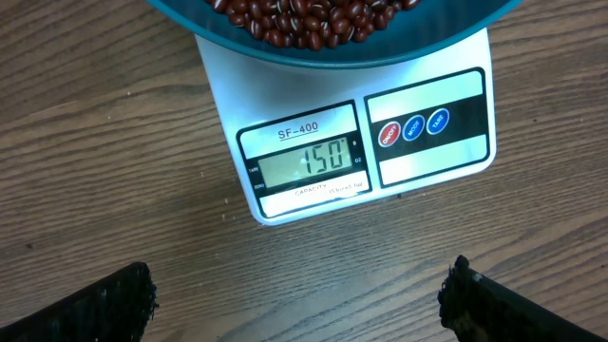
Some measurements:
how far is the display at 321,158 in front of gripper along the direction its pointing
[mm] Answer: About 94 mm.
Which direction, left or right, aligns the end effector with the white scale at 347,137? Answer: Right.
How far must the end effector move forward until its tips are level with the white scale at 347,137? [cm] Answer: About 9.7 cm.
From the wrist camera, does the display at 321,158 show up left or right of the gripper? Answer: Right.
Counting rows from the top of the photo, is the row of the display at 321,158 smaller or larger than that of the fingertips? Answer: Smaller.
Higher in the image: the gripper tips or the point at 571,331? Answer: The gripper tips.
